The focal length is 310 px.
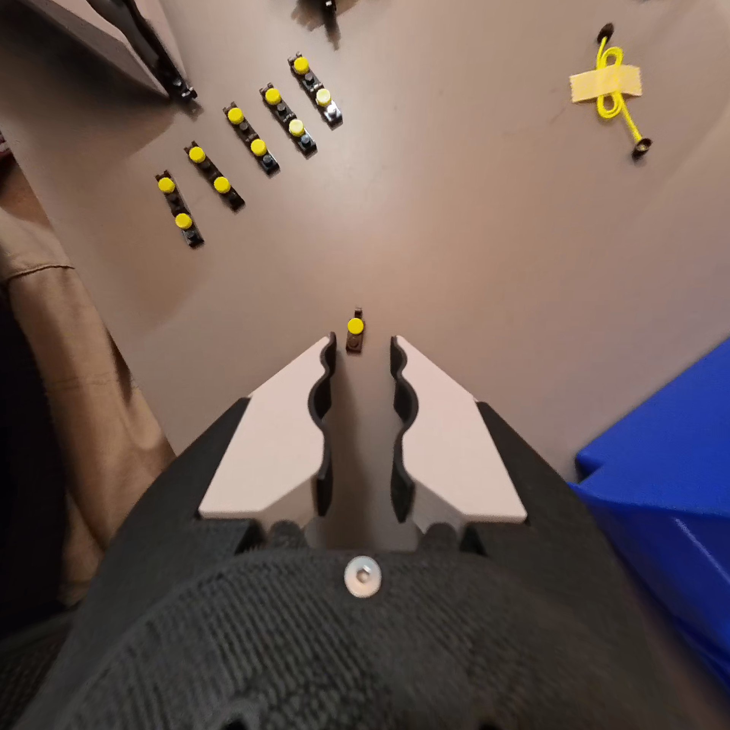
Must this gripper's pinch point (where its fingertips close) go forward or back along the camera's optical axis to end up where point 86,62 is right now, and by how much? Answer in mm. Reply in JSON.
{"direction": "forward", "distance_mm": 35}

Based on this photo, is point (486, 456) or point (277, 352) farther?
point (277, 352)

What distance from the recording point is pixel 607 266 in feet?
0.504

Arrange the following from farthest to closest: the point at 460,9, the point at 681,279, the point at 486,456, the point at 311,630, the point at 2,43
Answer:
the point at 2,43, the point at 460,9, the point at 681,279, the point at 486,456, the point at 311,630

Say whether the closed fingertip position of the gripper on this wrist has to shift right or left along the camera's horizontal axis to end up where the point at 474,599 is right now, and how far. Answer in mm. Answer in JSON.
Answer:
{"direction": "right", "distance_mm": 17}

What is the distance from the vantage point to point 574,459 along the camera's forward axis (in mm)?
147

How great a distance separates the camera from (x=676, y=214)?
0.153m

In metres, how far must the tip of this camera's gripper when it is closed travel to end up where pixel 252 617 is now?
0.120

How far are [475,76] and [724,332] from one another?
182mm

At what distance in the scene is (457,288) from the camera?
15.9 cm

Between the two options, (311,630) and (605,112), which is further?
(605,112)

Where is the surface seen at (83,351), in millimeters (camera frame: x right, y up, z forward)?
(-202, 10, 220)

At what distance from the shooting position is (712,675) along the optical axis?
0.437 feet

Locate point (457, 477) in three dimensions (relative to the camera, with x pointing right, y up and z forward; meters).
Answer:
(0.021, -0.026, 0.070)

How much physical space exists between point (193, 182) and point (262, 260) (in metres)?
0.063

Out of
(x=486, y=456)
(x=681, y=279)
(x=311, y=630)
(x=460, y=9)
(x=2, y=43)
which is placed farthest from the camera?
(x=2, y=43)

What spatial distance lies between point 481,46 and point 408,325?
0.161 metres

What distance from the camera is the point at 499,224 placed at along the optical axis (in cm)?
16.0

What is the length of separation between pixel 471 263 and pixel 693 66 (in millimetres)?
154

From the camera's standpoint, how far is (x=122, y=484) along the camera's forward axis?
220mm

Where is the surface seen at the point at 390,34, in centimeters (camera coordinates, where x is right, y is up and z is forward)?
(1.5, 18.8, 17.5)

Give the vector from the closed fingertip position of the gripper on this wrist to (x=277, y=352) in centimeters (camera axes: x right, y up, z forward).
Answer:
(-4.7, -0.8, 1.0)

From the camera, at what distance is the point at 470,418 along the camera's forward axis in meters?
0.087

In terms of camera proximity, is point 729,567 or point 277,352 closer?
point 729,567

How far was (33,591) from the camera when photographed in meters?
0.189

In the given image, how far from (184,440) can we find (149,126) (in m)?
0.184

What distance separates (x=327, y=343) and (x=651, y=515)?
0.115 meters
